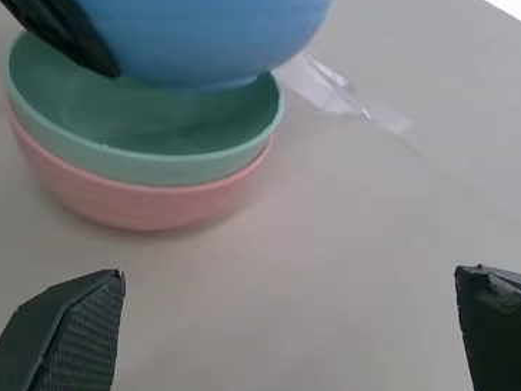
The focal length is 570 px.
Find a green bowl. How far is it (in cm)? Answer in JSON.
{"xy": [92, 112], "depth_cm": 30.8}
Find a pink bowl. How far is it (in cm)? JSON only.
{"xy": [120, 204], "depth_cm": 25.4}
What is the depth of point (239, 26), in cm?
21.3
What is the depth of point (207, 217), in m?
0.308
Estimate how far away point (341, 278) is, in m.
0.306
